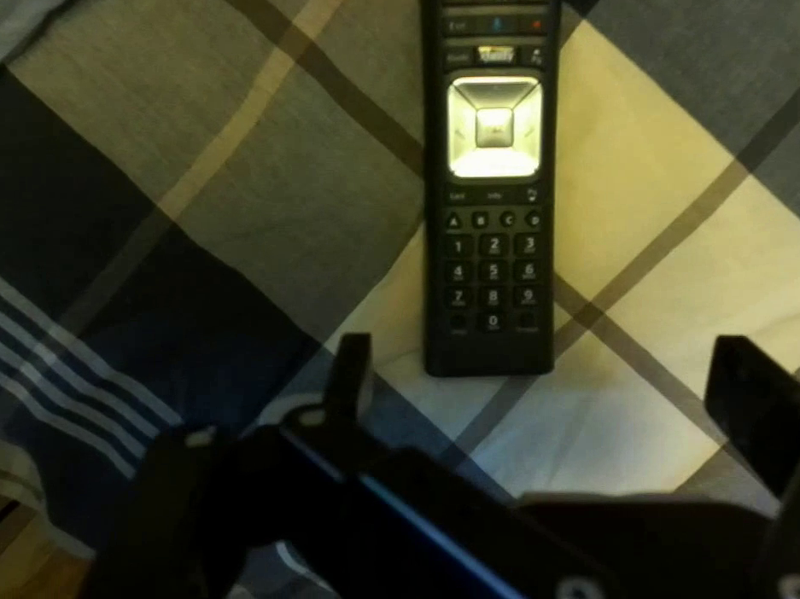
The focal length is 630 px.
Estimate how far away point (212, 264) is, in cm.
24.1
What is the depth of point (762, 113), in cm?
22.8
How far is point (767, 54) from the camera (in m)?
0.223
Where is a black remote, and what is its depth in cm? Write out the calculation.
Position in the image: (488, 22)
Endpoints: (425, 180), (553, 180)
Size in pixels = 553 − 425 = 128 px
True size ≈ 4.7 cm
Distance = focal length × true size ÷ size in pixels = 630 × 4.7 ÷ 128 = 23.1 cm
